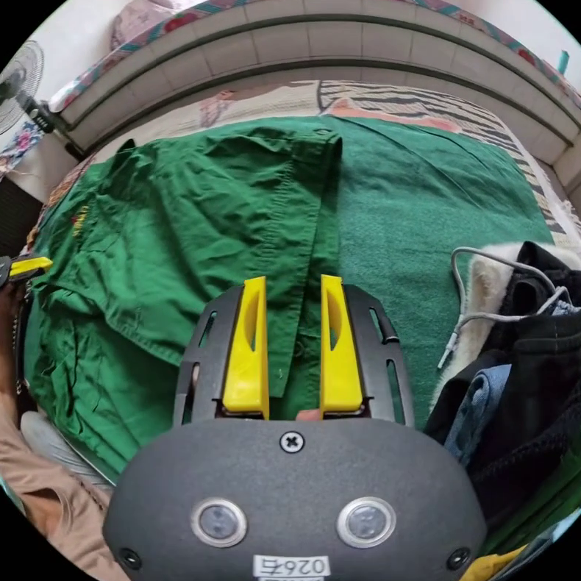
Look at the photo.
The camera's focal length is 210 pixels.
Query: How far off is pixel (479, 240) from whoever took this picture?
Result: 245mm
Query: Checking: how far is pixel (421, 426) from my camera right now?
Result: 195mm
Query: What's the range from the camera to pixel (428, 134)?
Result: 310mm
Query: What's the distance from my viewpoint to pixel (407, 244)?
Result: 265mm
